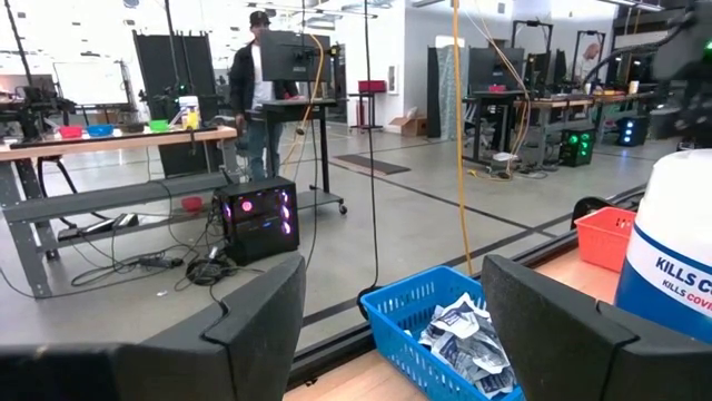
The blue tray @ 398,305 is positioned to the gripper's right.
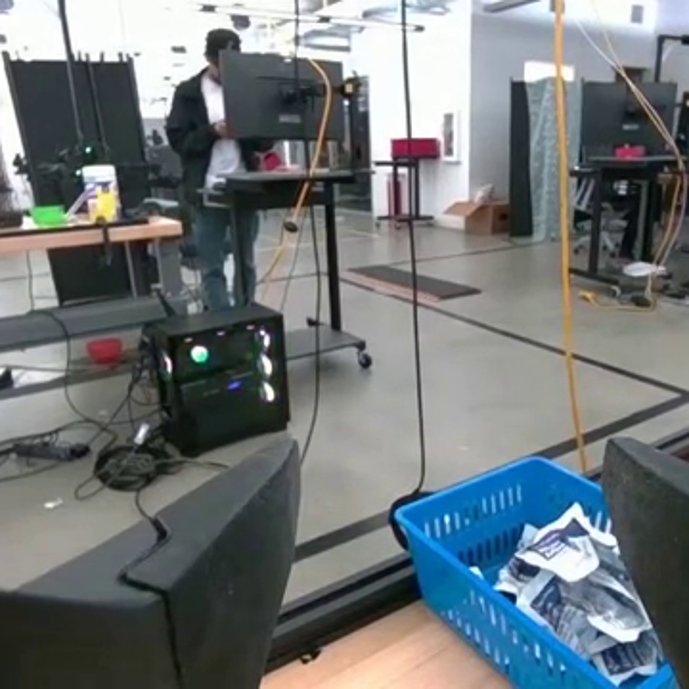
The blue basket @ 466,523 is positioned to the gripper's right.
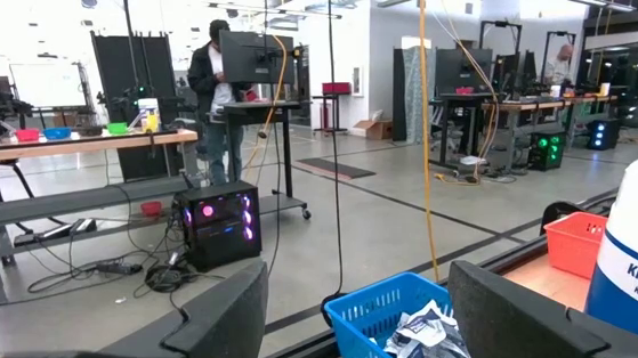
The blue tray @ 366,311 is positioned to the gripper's right.
